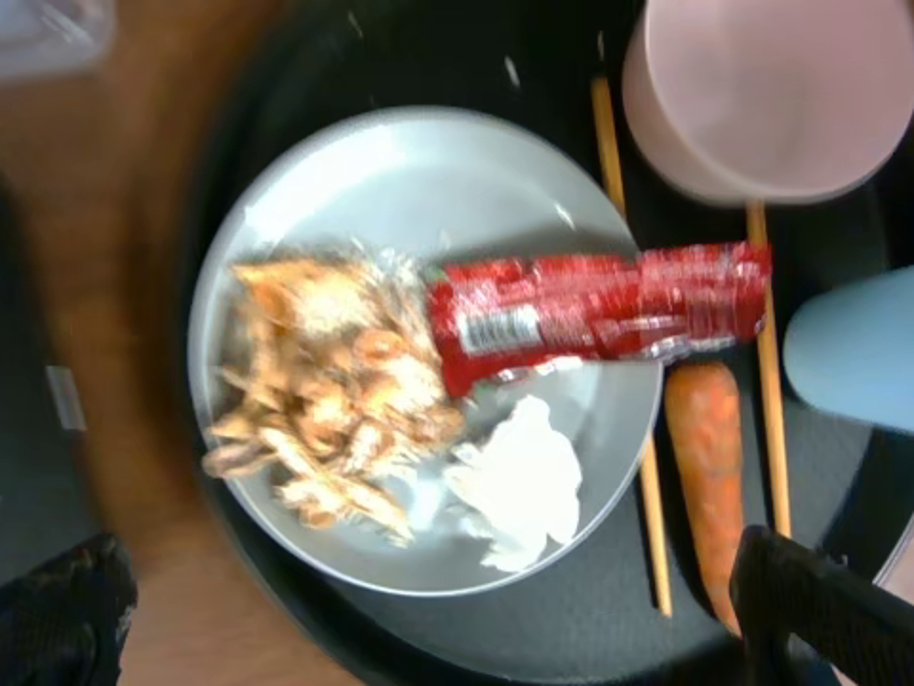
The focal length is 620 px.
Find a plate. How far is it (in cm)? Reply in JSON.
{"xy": [433, 183], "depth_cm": 25.7}
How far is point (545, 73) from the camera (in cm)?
27.4
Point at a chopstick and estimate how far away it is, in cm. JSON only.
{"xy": [602, 107], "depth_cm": 27.7}
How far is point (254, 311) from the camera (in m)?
0.23
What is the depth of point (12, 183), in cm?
22.5
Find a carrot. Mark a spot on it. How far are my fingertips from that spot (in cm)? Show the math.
Where the fingertips would meet: at (432, 563), depth ≈ 9.5 cm
Carrot: at (699, 389), depth ≈ 25.9 cm
Forward = object depth - fingertip depth = 25.9 - 9.5 = 16.4 cm
Right of the fingertips ≈ 11.1 cm
Down from the fingertips ≈ -1.5 cm
Distance = √(forward² + right² + down²) = √(16.4² + 11.1² + (-1.5)²) = 19.9 cm
